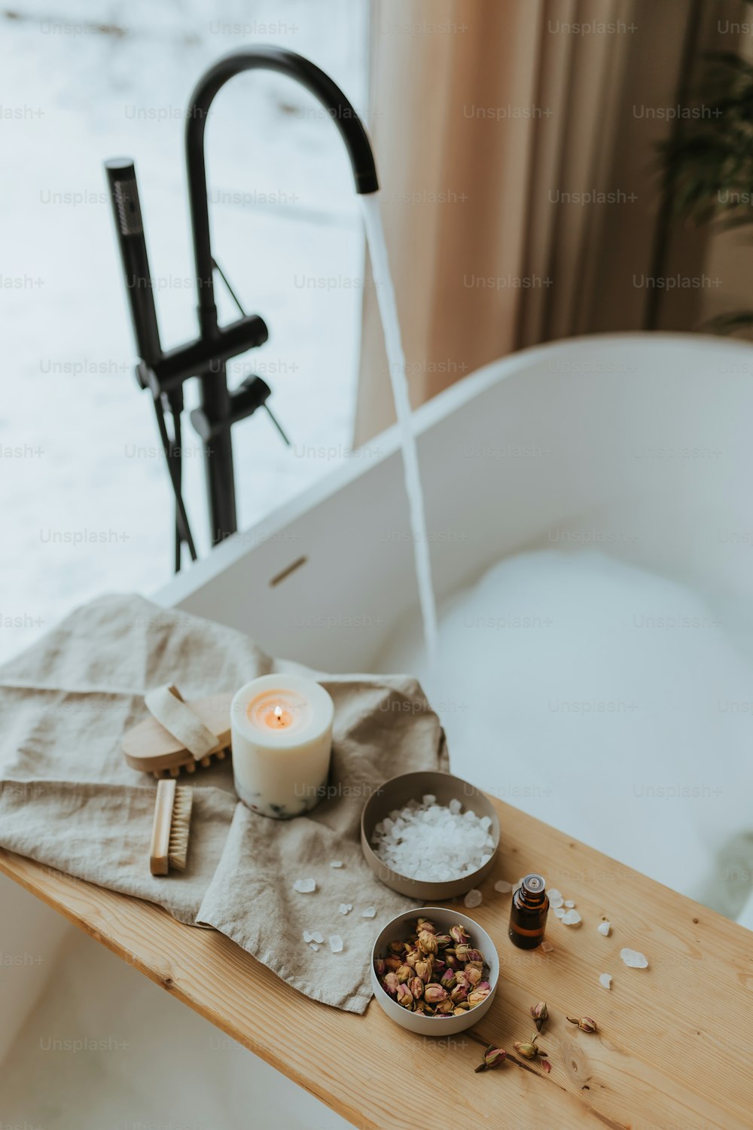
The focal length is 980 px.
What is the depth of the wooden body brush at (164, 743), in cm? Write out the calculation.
Edges: (123, 737), (231, 737)
Physical size across the line of sight ~ 11.3 cm
Size in the image = 231 - 123 = 108 px
Distance = focal length * physical size / size in the image = 980 * 11.3 / 108 = 102.5 cm
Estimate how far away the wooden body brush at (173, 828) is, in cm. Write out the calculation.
Edges: (174, 780), (164, 876)
Physical size across the line of sight ~ 9.4 cm
Size in the image = sqrt((174 - 164)**2 + (876 - 780)**2) = 97 px
Distance = focal length * physical size / size in the image = 980 * 9.4 / 97 = 95.0 cm
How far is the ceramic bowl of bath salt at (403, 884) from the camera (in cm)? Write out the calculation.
Edges: (360, 836), (500, 836)
Physical size across the line of sight ~ 14.0 cm
Size in the image = 500 - 360 = 140 px
Distance = focal length * physical size / size in the image = 980 * 14.0 / 140 = 98.0 cm
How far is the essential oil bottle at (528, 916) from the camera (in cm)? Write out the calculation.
Edges: (533, 874), (524, 950)
Physical size across the line of sight ~ 6.6 cm
Size in the image = sqrt((533 - 524)**2 + (950 - 874)**2) = 77 px
Distance = focal length * physical size / size in the image = 980 * 6.6 / 77 = 84.0 cm
